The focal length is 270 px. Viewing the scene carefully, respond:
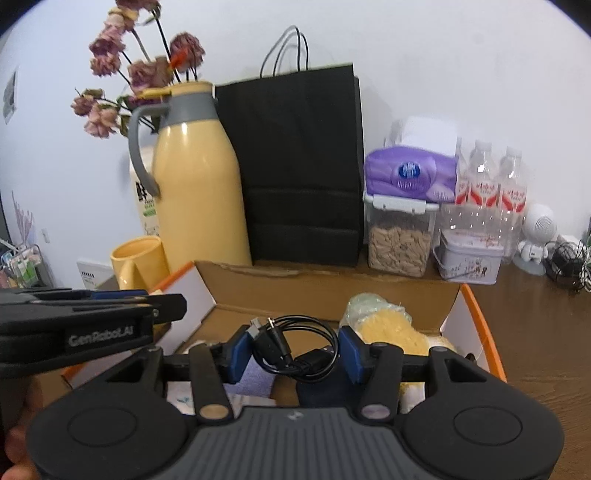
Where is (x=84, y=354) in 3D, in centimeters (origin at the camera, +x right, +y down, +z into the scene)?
(-8.1, 3.3, 7.8)

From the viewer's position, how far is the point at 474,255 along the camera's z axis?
1.173 feet

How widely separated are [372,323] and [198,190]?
10.72 inches

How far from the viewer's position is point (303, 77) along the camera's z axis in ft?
1.13

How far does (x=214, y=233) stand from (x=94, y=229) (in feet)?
2.63

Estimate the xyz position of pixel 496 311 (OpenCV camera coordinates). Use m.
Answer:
(0.281, 0.062, 0.308)

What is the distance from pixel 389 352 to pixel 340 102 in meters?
0.37

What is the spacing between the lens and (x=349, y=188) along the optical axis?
0.40 meters

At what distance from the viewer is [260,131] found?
1.358ft

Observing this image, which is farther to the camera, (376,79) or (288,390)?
(376,79)

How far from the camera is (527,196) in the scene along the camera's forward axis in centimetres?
37.2

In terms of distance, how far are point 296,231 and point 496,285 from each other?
354 millimetres

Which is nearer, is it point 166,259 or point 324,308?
point 324,308

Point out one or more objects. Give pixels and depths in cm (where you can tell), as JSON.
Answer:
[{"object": "tin", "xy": [471, 254], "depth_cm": 35.8}, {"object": "coiled black cable", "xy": [295, 343]}, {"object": "purple tissue pack", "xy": [410, 175], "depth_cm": 33.7}, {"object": "clear food container", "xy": [401, 240]}, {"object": "yellow sponge", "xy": [391, 329], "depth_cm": 19.2}]

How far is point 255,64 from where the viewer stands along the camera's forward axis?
442 millimetres

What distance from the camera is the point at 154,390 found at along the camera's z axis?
6.2 cm

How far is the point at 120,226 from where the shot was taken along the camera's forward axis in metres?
0.77

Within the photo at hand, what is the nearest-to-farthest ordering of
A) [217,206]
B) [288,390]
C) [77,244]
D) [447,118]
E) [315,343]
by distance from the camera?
[288,390], [315,343], [217,206], [447,118], [77,244]
